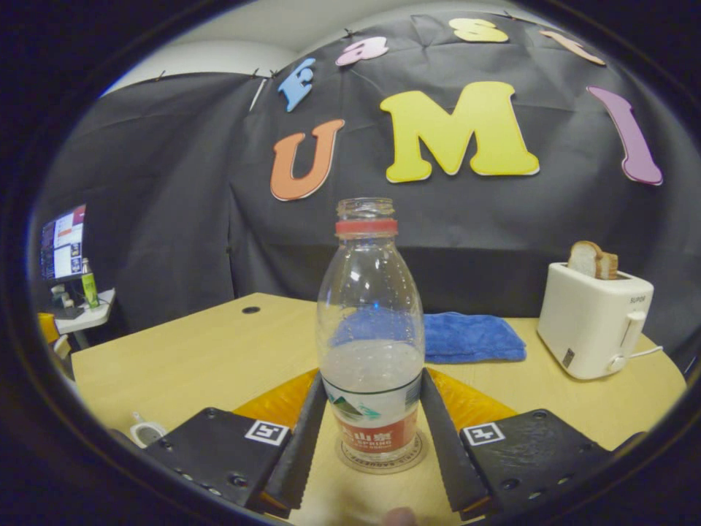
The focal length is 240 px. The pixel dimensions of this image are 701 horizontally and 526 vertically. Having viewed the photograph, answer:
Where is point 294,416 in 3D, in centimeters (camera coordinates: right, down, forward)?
(-2.6, 7.3, 7.7)

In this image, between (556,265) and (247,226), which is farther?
(247,226)

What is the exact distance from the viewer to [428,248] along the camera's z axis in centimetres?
49.8

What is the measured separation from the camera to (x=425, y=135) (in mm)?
469

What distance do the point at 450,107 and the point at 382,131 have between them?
8.01 inches

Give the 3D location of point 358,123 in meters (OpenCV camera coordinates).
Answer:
(0.009, -0.479, 0.592)

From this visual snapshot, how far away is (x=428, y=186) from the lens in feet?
1.593

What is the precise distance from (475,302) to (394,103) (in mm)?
641

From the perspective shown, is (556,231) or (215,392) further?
(556,231)

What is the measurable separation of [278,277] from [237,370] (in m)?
0.512

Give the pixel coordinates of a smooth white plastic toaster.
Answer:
(594, 321)

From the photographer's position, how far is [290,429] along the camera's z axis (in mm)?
64

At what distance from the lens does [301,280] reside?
2.440 feet

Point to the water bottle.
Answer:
(369, 329)

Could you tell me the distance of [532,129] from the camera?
31.0 cm

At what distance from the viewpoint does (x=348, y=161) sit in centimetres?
61.1

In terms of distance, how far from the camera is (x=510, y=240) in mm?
395

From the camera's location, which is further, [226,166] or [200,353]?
[226,166]

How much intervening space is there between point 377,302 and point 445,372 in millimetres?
305
